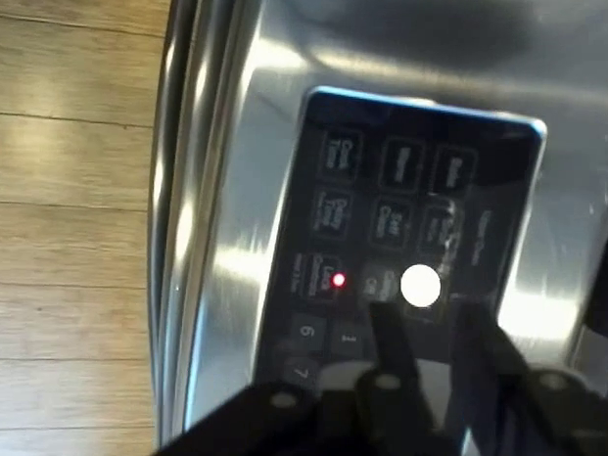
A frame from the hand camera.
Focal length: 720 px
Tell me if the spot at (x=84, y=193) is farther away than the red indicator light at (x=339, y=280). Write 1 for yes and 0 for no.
1
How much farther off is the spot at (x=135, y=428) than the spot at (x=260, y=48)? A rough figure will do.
107 cm
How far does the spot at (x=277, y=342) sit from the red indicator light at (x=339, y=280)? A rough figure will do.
4 cm
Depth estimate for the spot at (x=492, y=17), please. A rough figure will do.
25 cm
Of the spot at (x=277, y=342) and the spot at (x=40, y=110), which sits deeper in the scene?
the spot at (x=40, y=110)
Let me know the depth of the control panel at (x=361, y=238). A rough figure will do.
27 cm
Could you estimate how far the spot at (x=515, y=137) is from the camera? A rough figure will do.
26 cm
